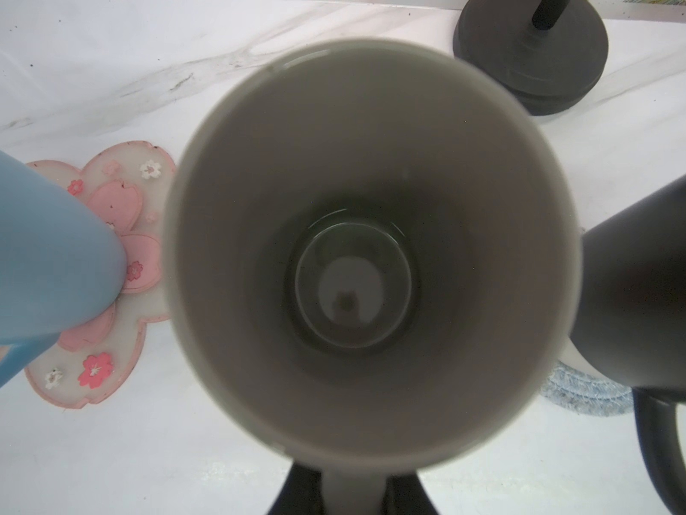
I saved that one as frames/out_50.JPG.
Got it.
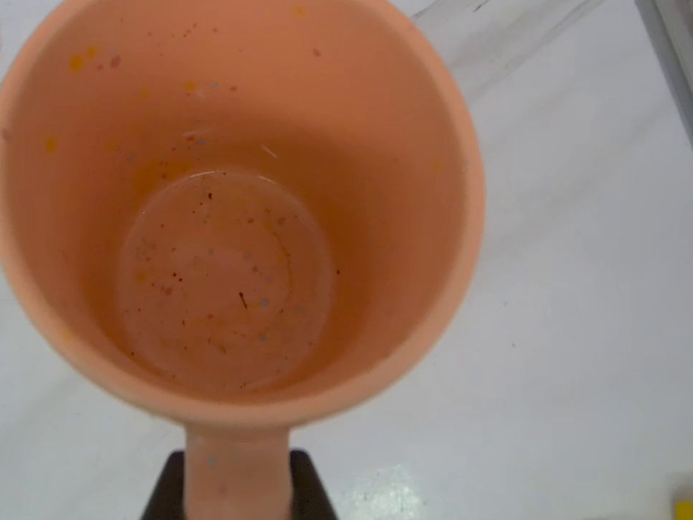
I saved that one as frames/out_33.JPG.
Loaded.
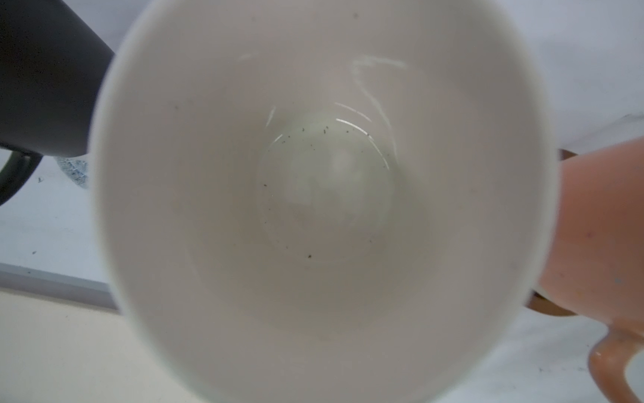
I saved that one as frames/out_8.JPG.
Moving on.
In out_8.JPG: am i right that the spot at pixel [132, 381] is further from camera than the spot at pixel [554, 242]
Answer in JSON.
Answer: {"result": true}
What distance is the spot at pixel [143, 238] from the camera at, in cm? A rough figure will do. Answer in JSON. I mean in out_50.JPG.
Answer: {"result_cm": 19}
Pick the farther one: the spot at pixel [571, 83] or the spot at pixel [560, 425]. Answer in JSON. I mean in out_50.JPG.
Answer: {"result": "spot at pixel [571, 83]"}
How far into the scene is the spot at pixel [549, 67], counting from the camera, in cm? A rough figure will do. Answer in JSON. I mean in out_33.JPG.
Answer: {"result_cm": 25}
